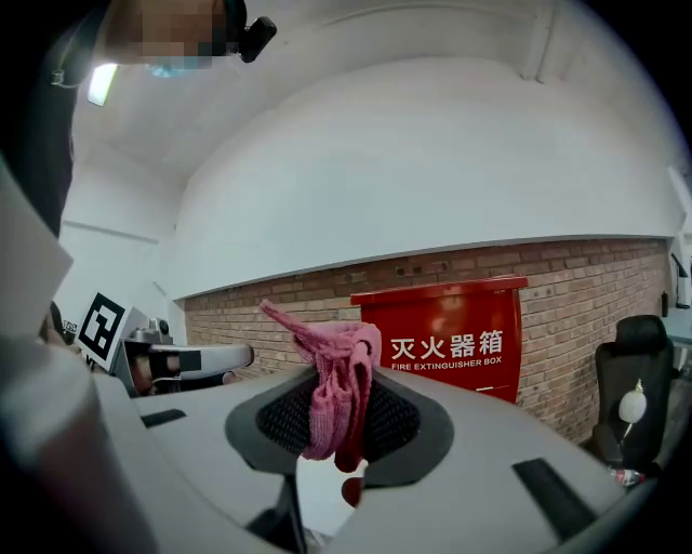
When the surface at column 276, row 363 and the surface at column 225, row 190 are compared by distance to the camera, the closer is the surface at column 276, row 363.
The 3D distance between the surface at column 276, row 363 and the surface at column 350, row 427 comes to 1027 mm.
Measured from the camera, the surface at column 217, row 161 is 1308 mm away.
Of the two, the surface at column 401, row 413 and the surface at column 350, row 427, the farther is the surface at column 350, row 427.
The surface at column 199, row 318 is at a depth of 1363 mm.
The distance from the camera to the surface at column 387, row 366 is 312 mm.
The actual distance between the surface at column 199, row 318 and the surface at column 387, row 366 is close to 1898 mm.
